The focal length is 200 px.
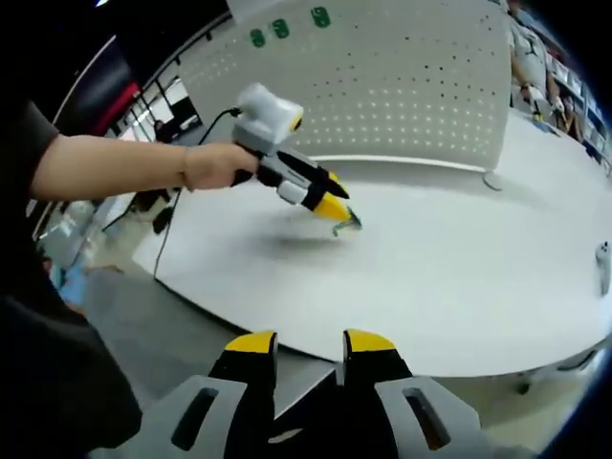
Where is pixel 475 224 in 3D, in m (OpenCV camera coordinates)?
(0.259, -0.020, 0.238)

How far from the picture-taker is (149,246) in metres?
0.47

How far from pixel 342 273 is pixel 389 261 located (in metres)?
0.06

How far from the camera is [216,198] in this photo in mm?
482

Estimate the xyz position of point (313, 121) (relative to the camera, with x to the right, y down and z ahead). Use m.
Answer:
(0.007, -0.240, 0.374)

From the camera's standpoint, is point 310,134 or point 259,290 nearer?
point 259,290

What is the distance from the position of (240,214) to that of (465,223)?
1.369 feet

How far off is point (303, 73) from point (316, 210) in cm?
27.4

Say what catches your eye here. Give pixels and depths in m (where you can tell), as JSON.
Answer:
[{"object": "green hook", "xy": [346, 223]}, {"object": "panel", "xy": [421, 86], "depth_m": 0.232}]

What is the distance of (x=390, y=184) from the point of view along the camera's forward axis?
1.116ft

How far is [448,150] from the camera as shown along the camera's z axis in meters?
0.30

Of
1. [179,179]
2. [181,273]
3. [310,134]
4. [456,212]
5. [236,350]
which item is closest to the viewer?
[236,350]

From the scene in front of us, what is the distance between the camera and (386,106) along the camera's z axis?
0.959 ft

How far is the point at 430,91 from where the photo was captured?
230mm

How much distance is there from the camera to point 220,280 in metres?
0.31

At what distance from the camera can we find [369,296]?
0.757 feet

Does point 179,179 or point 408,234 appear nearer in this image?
point 179,179

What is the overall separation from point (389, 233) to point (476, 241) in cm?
14.0
